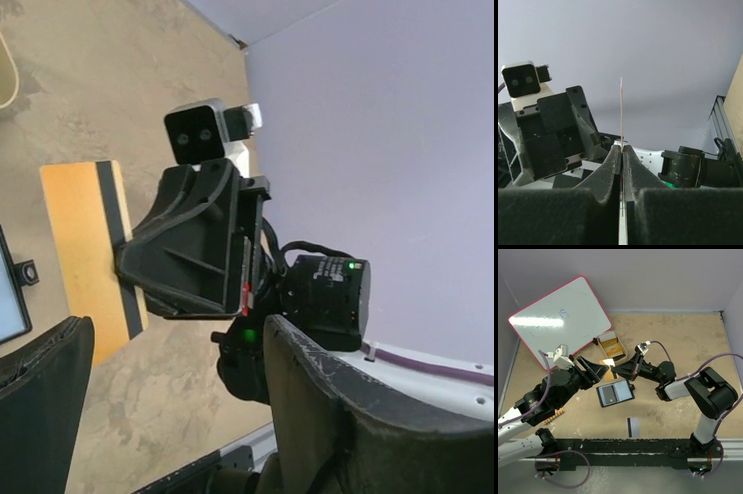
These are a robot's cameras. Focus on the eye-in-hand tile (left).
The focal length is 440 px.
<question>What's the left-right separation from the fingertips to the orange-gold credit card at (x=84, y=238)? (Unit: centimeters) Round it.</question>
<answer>left 4</answer>
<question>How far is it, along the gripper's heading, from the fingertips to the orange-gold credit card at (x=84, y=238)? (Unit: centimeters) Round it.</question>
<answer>5</answer>
